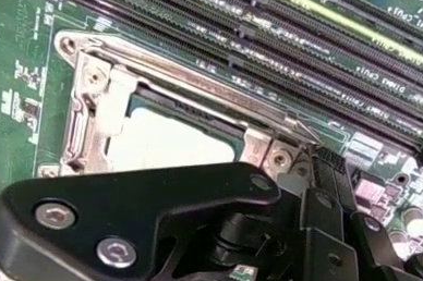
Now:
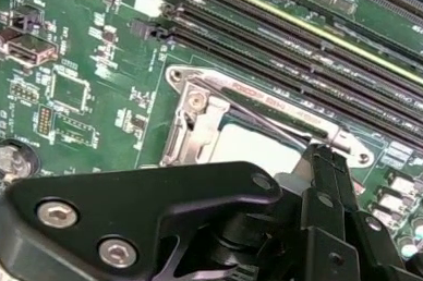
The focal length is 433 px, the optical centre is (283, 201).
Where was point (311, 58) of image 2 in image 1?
[241, 19]
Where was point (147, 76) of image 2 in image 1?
[33, 46]
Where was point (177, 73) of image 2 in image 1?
[70, 42]
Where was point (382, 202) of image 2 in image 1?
hidden
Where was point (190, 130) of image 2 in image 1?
[92, 116]
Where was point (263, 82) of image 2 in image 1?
[181, 52]
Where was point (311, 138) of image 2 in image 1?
[247, 128]
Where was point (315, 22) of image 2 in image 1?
out of view
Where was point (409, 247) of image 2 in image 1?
hidden
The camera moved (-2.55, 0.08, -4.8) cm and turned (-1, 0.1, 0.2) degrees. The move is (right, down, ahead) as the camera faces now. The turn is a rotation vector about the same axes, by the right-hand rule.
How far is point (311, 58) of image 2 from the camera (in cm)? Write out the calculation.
In image 1: (241, 19)
Lens distortion: small
Without the rotation = (241, 19) rotated by (1, -0.1, -0.2) degrees = (239, 10)
Disparity in x = 239 - 311 = -72 px
Pixels from centre = 239 - 283 = -44 px
Depth = (focal length * move right - pixels from centre * move ahead) / disparity = (433 * (-2.55) - (-44) * (-4.8)) / (-72) = (-1104.15 - 211.2) / (-72) = -1315.35 / (-72) = 18.3 cm
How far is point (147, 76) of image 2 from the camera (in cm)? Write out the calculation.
In image 1: (33, 46)
Lens distortion: small
Without the rotation = (33, 46) rotated by (1, -0.1, -0.2) degrees = (30, 38)
Disparity in x = 30 - 147 = -117 px
Pixels from centre = 30 - 283 = -253 px
Depth = (focal length * move right - pixels from centre * move ahead) / disparity = (433 * (-2.55) - (-253) * (-4.8)) / (-117) = (-1104.15 - 1214.4) / (-117) = -2318.55 / (-117) = 19.8 cm
